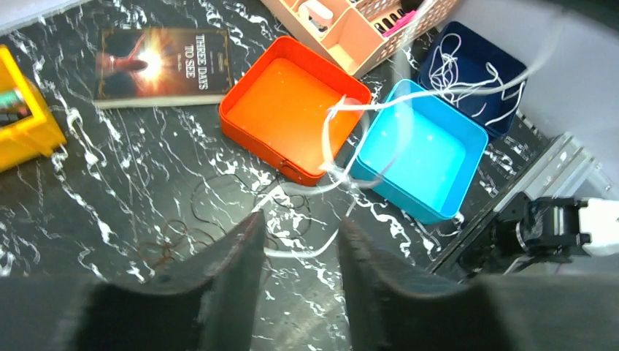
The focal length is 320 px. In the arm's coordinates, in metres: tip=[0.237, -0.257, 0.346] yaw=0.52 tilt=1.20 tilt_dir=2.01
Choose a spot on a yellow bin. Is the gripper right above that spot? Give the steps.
Yellow bin: at (31, 137)
Where the gripper would land: (253, 259)
Gap right in the picture ≈ -0.289 m
Gap up in the picture ≈ 0.139 m
Picture right, in the arm's axes = (cos(yaw), sin(yaw)) = (cos(0.52), sin(0.52)) = (0.868, 0.497)
Picture up, in the arm's axes = (-sin(yaw), cos(yaw)) = (-0.497, 0.868)
Move = gap right * picture right + gap up * picture up = -0.289 * (0.868, 0.497) + 0.139 * (-0.497, 0.868) = (-0.320, -0.023) m
Target = tip + move = (0.237, -0.257) + (-0.320, -0.023) = (-0.083, -0.280) m
Length of the move = sqrt((-0.320)^2 + (-0.023)^2) = 0.321 m
Lined up (within 0.02 m)? 0.321 >= 0.02, so no
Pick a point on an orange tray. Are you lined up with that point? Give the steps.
Orange tray: at (293, 84)
Where the gripper would land: (253, 259)
Gap right in the picture ≈ 0.051 m
Gap up in the picture ≈ 0.297 m
Picture right, in the arm's axes = (cos(yaw), sin(yaw)) = (cos(0.52), sin(0.52)) = (0.868, 0.497)
Picture up, in the arm's axes = (-sin(yaw), cos(yaw)) = (-0.497, 0.868)
Move = gap right * picture right + gap up * picture up = 0.051 * (0.868, 0.497) + 0.297 * (-0.497, 0.868) = (-0.103, 0.283) m
Target = tip + move = (0.237, -0.257) + (-0.103, 0.283) = (0.134, 0.026) m
Length of the move = sqrt((-0.103)^2 + 0.283^2) = 0.301 m
Lined up (within 0.02 m)? 0.301 >= 0.02, so no
